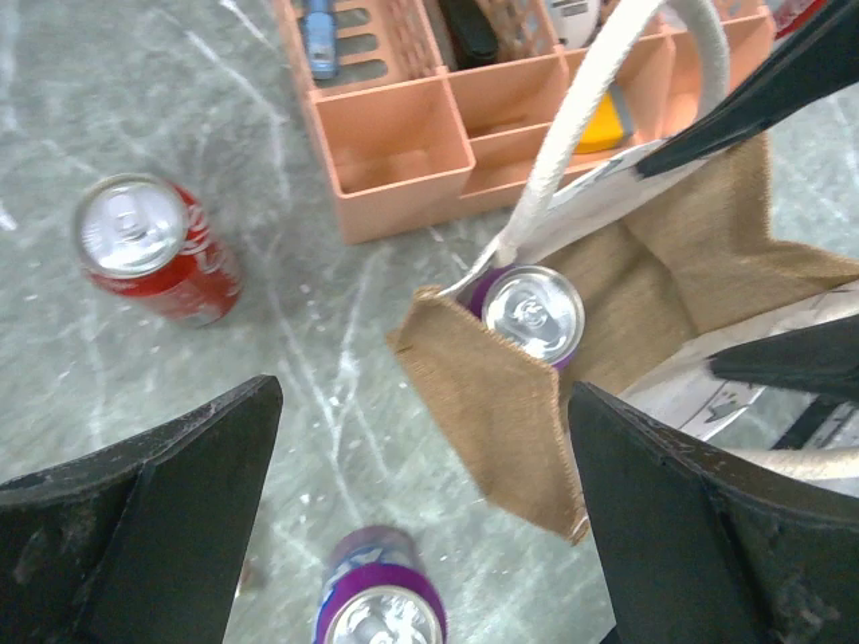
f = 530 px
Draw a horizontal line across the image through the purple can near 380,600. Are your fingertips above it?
Yes.
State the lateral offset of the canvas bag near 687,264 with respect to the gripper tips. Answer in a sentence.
The arm's lateral step to align the jaws with the canvas bag is 6 inches right.
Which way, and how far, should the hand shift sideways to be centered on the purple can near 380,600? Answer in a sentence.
The lateral offset of the purple can near 380,600 from the gripper fingertips is 1 inch left.
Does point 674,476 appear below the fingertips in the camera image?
Yes.
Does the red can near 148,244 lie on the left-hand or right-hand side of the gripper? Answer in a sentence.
Horizontally, the red can near 148,244 is offset from the gripper to the left.
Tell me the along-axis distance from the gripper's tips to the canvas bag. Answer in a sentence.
The axial distance from the jaws to the canvas bag is 7 inches.
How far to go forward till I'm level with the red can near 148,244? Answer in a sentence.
Only counting the approach direction, the red can near 148,244 is forward of the fingertip plane by 4 inches.
